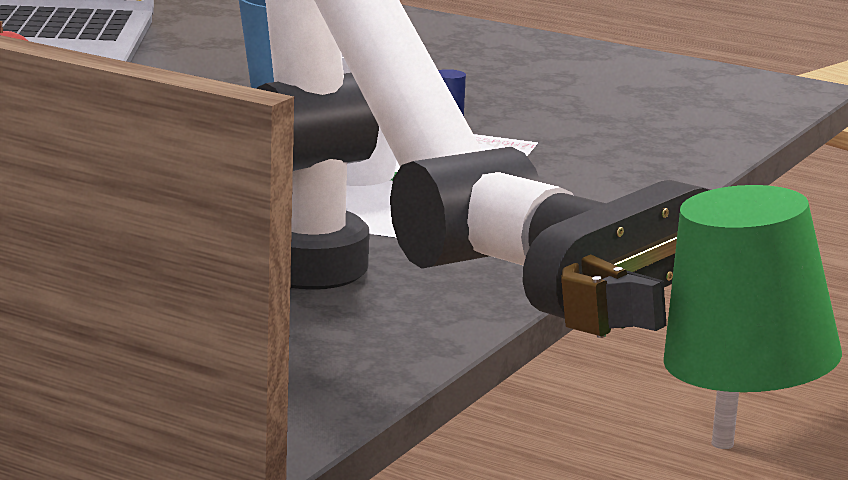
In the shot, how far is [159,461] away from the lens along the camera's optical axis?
1106 mm

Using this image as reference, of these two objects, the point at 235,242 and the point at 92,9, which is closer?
the point at 235,242

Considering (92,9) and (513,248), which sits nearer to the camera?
(513,248)

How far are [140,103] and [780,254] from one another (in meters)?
0.33

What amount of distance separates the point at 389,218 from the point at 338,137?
17.4 centimetres

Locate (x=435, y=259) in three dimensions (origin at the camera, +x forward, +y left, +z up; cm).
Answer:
(115.3, -0.6, -1.1)

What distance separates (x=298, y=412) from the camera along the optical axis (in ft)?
3.99

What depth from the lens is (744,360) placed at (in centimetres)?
99.6

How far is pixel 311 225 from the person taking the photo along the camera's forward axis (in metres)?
1.40

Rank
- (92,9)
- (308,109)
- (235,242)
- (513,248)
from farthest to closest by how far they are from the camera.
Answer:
(92,9) > (308,109) > (513,248) > (235,242)

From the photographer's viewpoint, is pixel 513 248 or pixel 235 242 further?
pixel 513 248

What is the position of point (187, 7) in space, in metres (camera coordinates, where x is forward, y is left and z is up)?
(2.104, 0.241, 0.237)

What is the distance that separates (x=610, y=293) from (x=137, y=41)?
1.02 meters

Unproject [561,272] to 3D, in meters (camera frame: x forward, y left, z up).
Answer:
(1.040, -0.069, -0.016)

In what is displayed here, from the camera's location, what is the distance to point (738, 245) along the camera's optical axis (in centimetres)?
98.6

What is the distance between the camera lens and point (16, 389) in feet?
3.75

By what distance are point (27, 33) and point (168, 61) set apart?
14.0 cm

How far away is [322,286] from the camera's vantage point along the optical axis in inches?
54.94

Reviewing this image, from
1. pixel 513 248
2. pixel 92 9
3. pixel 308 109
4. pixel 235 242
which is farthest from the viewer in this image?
pixel 92 9

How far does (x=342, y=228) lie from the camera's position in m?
1.41

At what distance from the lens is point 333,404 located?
4.030ft

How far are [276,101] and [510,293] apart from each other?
1.417ft

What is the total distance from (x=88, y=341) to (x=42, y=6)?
3.250ft
